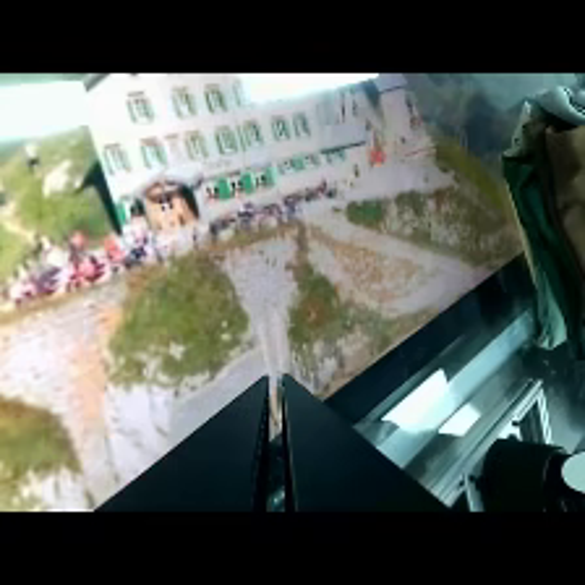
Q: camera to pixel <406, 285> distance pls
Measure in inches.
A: 26.6 in
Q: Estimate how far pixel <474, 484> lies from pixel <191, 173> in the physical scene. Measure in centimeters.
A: 50.0 cm
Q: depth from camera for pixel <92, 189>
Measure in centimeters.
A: 40.1 cm
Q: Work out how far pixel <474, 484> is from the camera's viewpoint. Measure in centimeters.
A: 72.6 cm
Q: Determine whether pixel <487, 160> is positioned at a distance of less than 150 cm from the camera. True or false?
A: true
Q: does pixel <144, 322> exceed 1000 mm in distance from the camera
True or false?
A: false
